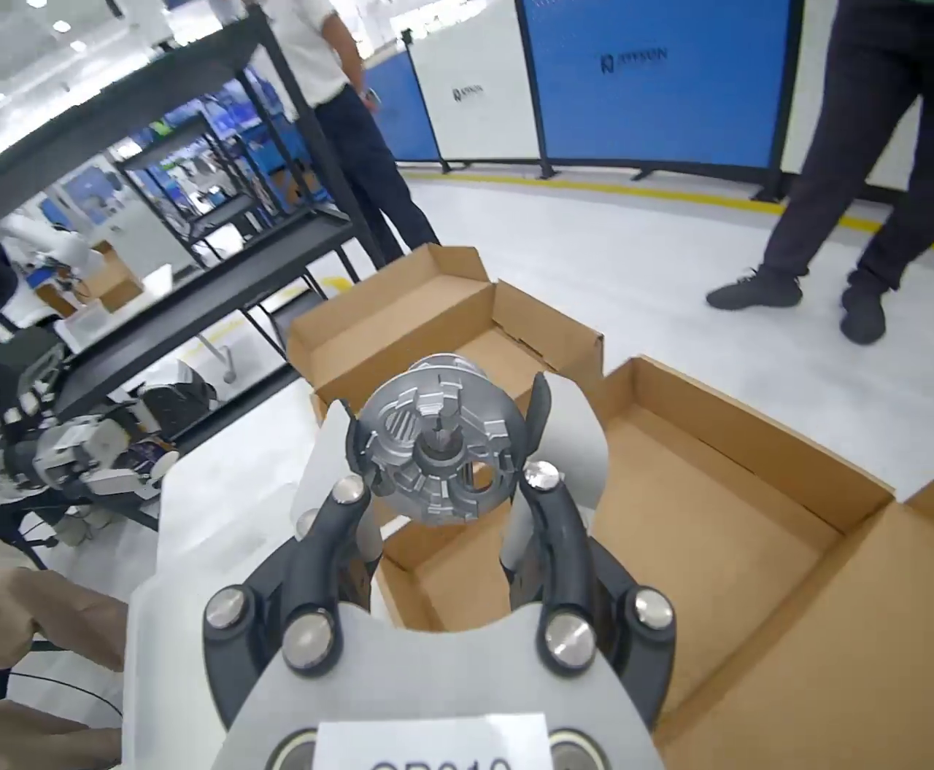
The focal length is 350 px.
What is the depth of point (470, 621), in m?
0.288
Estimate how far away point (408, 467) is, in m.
0.114
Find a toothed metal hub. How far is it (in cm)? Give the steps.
Pixel: (446, 445)
Edges: (398, 376), (486, 512)
Span in the image = sqrt((486 - 398)^2 + (512 - 376)^2) = 162 px
Actual span ≈ 5.2 cm
Depth = focal length * actual span / span in the image = 350 * 5.2 / 162 = 11.2 cm
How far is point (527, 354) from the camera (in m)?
0.482
